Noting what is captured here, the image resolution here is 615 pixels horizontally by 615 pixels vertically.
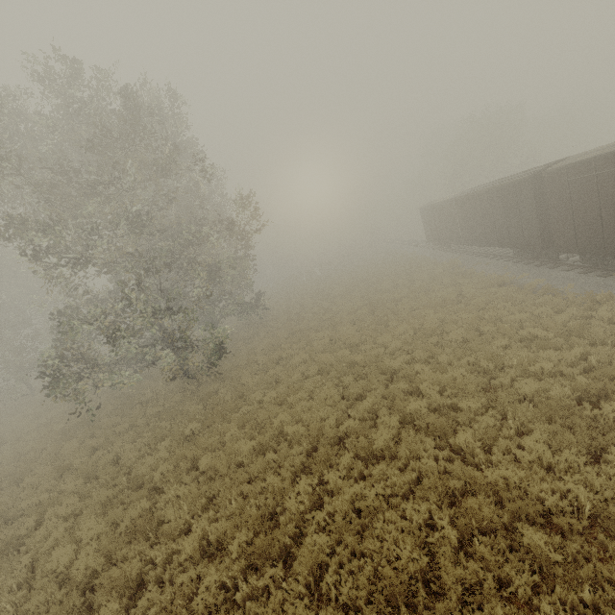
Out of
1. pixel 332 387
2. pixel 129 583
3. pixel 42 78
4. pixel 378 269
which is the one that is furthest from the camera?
pixel 378 269

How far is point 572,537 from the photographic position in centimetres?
485

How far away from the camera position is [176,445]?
435 inches

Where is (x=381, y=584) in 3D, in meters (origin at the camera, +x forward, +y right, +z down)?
(4.73, 1.13, 4.26)

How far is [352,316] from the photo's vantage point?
752 inches

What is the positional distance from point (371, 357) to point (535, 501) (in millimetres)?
7690

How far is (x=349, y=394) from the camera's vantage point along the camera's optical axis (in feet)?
36.0

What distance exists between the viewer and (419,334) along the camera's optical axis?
13.9 m

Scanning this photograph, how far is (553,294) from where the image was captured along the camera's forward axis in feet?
44.0

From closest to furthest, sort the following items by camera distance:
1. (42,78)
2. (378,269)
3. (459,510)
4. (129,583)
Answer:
(459,510)
(129,583)
(42,78)
(378,269)

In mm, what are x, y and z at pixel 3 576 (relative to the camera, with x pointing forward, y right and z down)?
(7863, -7777, 6868)

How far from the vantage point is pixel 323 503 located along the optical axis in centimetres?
723

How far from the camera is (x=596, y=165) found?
10.9 meters

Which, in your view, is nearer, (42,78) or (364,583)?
(364,583)

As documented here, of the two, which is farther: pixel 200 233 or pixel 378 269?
pixel 378 269

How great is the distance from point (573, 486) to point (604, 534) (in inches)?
27.1

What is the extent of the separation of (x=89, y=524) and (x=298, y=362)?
9.44 meters

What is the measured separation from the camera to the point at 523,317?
11930 millimetres

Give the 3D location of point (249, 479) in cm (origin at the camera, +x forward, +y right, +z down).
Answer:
(802, -152, 450)

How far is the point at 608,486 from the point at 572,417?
1986 millimetres

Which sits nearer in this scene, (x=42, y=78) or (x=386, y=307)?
(x=42, y=78)
